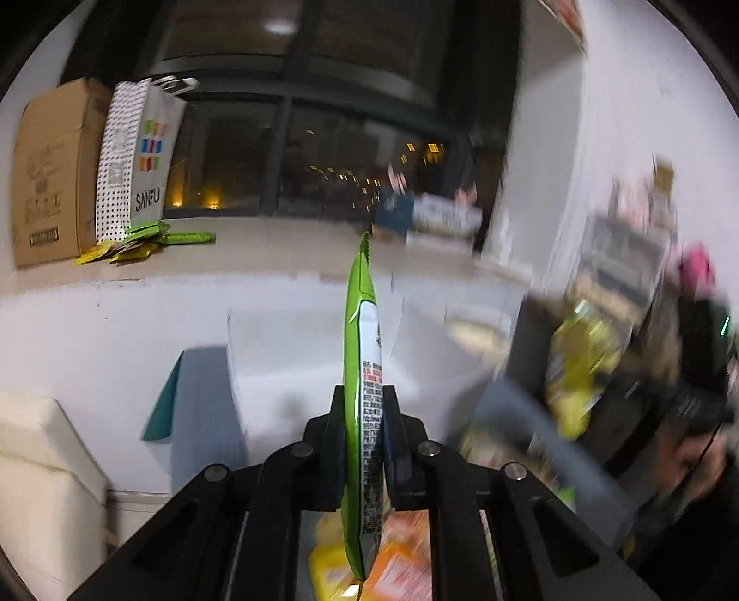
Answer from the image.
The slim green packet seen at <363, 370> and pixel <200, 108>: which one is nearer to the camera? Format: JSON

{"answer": "slim green packet seen at <363, 370>"}

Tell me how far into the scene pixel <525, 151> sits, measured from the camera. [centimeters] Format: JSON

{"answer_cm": 71.6}

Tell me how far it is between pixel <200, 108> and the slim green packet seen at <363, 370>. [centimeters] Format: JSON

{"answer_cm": 97.8}

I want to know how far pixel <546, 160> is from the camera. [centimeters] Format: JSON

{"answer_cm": 65.2}

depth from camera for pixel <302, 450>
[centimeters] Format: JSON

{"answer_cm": 7.8}

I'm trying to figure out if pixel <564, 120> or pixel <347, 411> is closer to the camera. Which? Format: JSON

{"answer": "pixel <347, 411>"}

